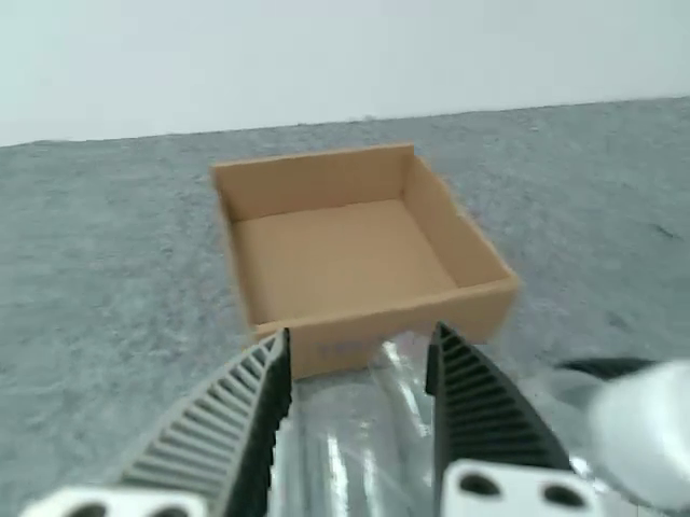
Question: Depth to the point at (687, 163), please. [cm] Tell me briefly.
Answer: Relative to the camera, the point at (687, 163) sits at a depth of 54.1 cm.

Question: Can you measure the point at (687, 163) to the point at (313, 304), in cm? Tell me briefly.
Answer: The straight-line distance between the point at (687, 163) and the point at (313, 304) is 46.2 cm.

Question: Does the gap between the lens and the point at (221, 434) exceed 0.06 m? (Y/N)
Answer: Y

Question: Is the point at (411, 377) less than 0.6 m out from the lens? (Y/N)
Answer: Y

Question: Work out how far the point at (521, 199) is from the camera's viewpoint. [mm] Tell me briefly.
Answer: The point at (521, 199) lies at roughly 481 mm from the camera.

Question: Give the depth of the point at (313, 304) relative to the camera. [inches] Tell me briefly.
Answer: From the viewpoint of this photo, the point at (313, 304) is 14.7 in away.

